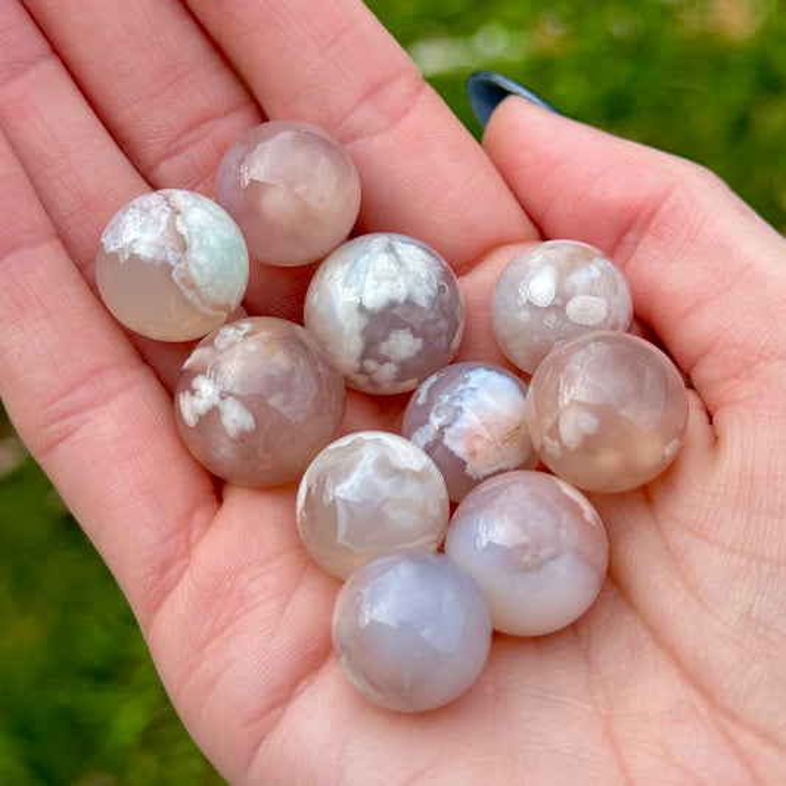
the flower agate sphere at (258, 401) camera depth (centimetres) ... 21.1
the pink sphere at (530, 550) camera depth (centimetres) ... 20.1
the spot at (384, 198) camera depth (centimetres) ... 24.1
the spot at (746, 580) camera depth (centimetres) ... 19.9
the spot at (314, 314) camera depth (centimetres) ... 22.4
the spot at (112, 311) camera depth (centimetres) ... 22.2
